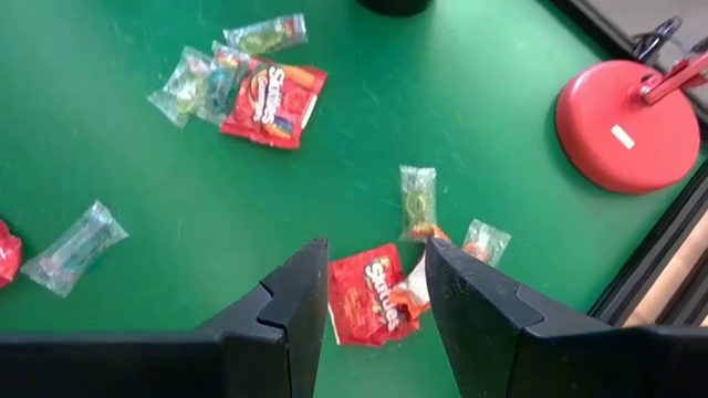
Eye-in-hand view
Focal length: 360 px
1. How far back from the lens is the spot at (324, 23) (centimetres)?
38.7 cm
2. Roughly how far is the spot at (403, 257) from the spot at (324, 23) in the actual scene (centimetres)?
25.9 cm
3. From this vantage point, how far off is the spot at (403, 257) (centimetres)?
33.1 cm
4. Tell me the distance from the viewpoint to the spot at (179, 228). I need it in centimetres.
31.6 cm
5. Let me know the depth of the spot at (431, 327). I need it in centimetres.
31.9 cm
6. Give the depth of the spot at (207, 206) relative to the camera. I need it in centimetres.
32.4 cm
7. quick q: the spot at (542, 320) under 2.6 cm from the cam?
no
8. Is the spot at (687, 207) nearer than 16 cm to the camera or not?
no
